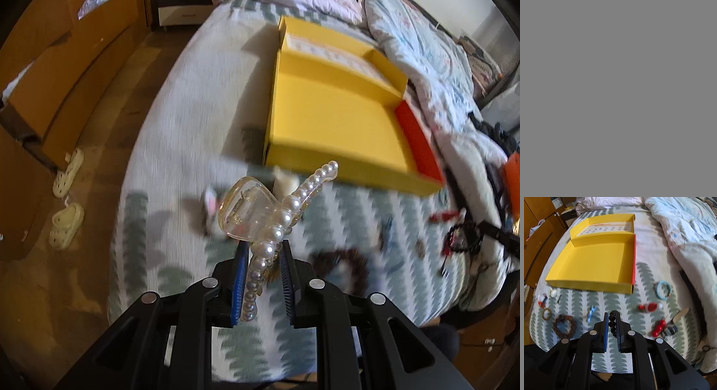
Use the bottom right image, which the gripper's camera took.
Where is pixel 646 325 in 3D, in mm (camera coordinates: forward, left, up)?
(247, -77, -91)

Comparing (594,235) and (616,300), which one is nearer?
(616,300)

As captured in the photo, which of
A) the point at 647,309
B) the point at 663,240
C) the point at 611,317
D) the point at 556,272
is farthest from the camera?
the point at 663,240

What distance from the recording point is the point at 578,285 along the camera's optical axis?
273mm

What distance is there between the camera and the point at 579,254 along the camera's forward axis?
14.78 inches

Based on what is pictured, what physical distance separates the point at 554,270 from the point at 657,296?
1.349ft

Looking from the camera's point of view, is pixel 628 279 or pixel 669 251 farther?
pixel 669 251

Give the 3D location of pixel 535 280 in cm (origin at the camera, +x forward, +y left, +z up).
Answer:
(73.7, 99.9, 15.2)

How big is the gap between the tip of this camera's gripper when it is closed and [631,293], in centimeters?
14.6

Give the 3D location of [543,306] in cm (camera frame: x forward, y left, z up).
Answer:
(28.2, 31.9, -5.5)

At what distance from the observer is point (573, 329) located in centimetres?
25.4

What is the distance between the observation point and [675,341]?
21.8 centimetres

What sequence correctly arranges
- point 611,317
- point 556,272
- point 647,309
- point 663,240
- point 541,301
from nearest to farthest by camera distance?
point 611,317 → point 647,309 → point 541,301 → point 556,272 → point 663,240

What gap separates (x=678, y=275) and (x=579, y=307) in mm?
390

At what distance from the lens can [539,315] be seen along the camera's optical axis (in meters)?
0.27

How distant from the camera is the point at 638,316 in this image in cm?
25.7

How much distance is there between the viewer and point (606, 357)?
0.742 ft

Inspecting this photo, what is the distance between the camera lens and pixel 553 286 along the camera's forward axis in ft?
1.03

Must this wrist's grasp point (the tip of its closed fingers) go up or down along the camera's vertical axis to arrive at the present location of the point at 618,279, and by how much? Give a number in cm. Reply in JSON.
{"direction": "up", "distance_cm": 7.9}

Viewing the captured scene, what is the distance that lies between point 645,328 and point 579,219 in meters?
0.97

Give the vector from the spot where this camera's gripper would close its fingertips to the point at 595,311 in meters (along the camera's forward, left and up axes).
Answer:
(0.147, 0.068, -0.022)

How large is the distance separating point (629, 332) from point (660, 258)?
13.59 inches

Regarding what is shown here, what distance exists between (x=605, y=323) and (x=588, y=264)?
1.002 ft

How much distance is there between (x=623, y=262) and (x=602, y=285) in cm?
13.0

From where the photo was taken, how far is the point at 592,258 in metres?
0.35

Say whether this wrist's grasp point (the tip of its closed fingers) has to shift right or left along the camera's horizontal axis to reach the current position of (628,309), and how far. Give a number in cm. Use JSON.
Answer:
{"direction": "right", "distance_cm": 3.4}

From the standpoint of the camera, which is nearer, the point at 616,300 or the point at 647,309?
the point at 647,309
